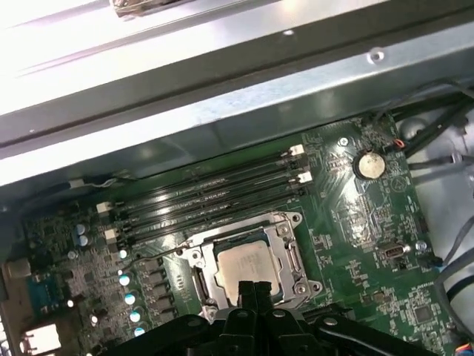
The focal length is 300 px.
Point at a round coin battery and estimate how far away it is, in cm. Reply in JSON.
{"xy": [368, 165], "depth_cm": 22.2}
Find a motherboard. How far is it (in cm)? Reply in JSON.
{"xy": [355, 237], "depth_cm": 22.7}
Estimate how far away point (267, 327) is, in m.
0.107
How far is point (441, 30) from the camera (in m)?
0.080
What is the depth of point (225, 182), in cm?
22.7
